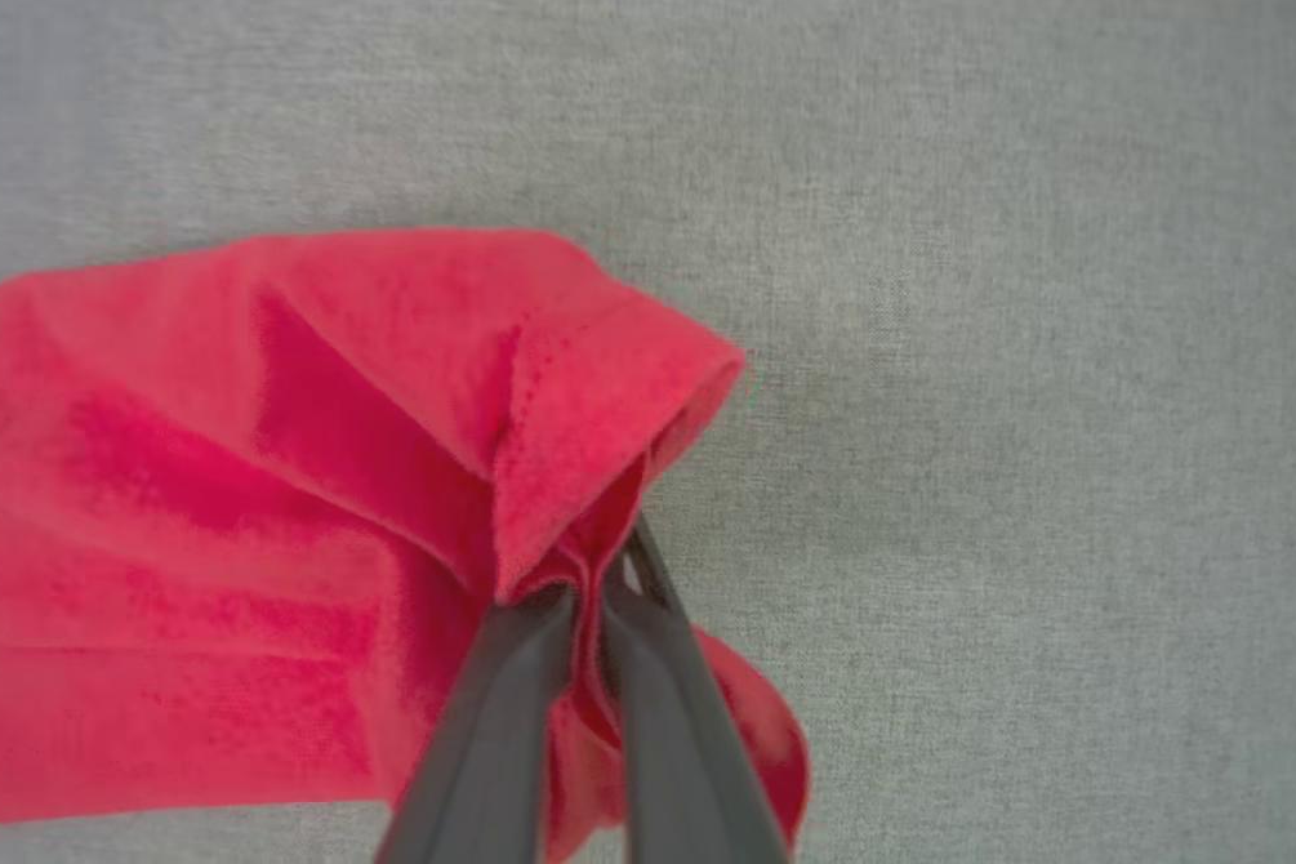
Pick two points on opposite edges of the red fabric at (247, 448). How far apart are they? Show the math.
Actual size ≈ 13.3 cm
Endpoints: (243, 803), (250, 241)
Size in pixels = √((250 - 243)² + (803 - 241)²) = 562 px
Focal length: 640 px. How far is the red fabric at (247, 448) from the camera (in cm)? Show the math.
Distance from the camera = focal length × actual size / size in pixels = 640 × 13.3 / 562 = 15.1 cm
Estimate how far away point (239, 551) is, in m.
0.143
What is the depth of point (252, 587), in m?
0.147
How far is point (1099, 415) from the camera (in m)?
0.158
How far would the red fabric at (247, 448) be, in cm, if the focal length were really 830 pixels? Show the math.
Distance from the camera = focal length × actual size / size in pixels = 830 × 13.3 / 562 = 19.6 cm
